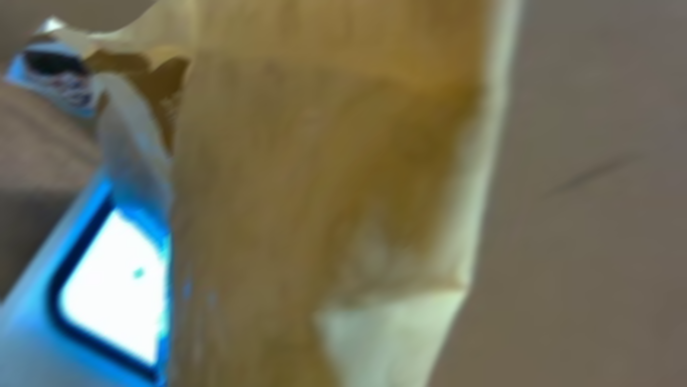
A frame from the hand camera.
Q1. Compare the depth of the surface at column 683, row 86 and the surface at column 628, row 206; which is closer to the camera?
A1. the surface at column 683, row 86

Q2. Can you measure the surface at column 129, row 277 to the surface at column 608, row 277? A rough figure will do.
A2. 23 centimeters

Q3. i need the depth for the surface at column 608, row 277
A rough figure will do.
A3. 28 centimeters

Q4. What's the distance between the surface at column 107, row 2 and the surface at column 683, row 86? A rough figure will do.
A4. 25 centimeters

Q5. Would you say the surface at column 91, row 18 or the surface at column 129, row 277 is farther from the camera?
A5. the surface at column 91, row 18

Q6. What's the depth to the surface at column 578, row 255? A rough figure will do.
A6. 27 centimeters

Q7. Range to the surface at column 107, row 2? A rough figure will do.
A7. 24 centimeters

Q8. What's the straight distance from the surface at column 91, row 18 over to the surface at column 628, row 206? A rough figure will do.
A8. 27 centimeters

